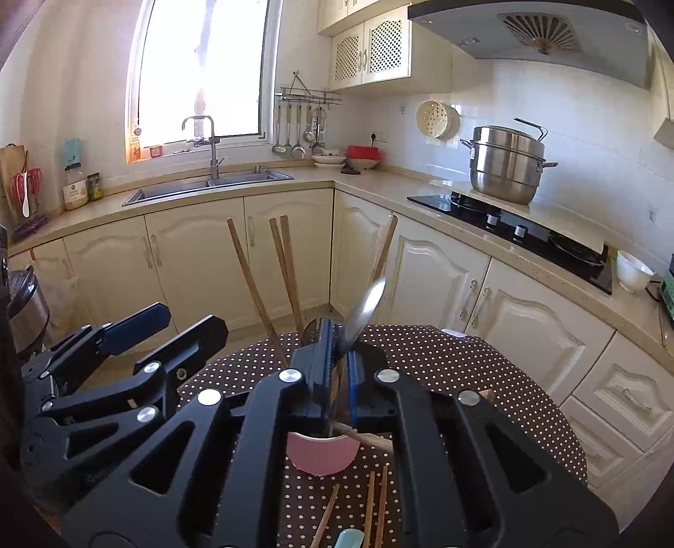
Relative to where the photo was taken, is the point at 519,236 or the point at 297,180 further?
the point at 297,180

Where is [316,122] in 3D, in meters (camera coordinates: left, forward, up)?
(0.152, 1.572, 0.924)

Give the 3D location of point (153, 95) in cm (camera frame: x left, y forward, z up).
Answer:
(112.0, 102.9, 99.3)

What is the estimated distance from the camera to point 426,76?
3.220 feet

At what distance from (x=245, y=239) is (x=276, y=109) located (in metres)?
0.917

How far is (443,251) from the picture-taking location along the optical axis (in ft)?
2.456

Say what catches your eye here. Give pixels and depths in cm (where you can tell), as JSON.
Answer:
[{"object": "light-blue utensil", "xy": [350, 541]}, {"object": "cup", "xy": [322, 456], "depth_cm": 17.3}, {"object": "spoon", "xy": [366, 312]}]

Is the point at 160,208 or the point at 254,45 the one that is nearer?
the point at 160,208

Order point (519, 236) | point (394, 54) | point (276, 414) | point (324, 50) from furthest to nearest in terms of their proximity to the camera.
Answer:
point (324, 50), point (394, 54), point (519, 236), point (276, 414)

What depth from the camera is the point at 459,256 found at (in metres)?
0.701

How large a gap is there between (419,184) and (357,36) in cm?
100.8

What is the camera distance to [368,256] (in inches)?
43.65

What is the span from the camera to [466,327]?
713mm

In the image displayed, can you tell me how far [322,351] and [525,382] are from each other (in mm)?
393

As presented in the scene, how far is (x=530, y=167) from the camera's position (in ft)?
2.108

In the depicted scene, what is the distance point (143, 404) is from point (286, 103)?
1.731 m

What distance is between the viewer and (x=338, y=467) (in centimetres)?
19.7

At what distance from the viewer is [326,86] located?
58.50 inches
